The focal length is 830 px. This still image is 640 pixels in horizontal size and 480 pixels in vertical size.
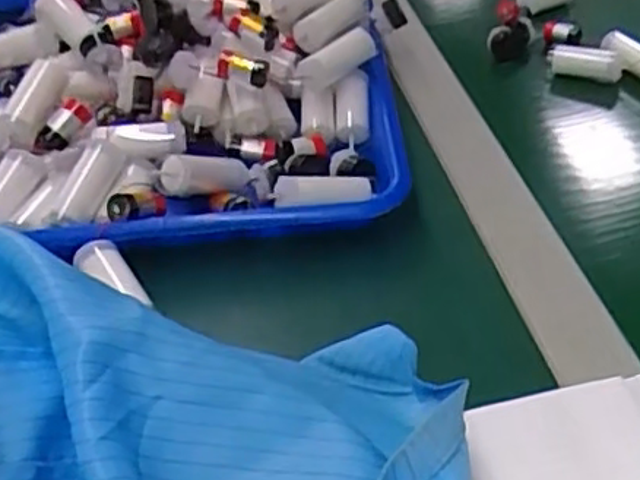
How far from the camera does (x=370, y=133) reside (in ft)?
1.665

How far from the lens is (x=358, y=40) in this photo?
50.3 centimetres

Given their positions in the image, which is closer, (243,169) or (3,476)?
(3,476)

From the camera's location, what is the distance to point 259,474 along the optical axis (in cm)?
24.7

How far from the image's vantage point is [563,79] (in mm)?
586

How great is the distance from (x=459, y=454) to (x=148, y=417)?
93 mm

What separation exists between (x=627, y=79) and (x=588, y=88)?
0.031 metres

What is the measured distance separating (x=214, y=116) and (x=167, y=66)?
0.037m

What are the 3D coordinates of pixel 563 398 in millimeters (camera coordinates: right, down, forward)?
(105, 69, 350)

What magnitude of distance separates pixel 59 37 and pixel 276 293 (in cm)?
20.7

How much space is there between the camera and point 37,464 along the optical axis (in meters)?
0.226

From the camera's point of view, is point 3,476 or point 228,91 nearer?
point 3,476

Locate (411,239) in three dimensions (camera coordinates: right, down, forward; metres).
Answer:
(0.052, 0.000, 0.473)

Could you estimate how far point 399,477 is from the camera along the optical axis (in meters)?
0.237

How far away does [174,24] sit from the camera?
52.1cm

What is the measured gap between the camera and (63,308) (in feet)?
0.807

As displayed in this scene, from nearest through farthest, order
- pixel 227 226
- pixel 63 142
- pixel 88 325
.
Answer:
pixel 88 325 → pixel 227 226 → pixel 63 142

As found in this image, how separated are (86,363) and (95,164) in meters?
0.240

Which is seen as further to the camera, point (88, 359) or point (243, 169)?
point (243, 169)

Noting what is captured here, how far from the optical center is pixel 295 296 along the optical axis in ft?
1.607

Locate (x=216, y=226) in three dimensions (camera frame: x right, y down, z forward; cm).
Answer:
(-5.0, -0.7, 43.3)

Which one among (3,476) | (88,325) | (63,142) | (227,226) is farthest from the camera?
(63,142)

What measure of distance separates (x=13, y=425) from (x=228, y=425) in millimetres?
55
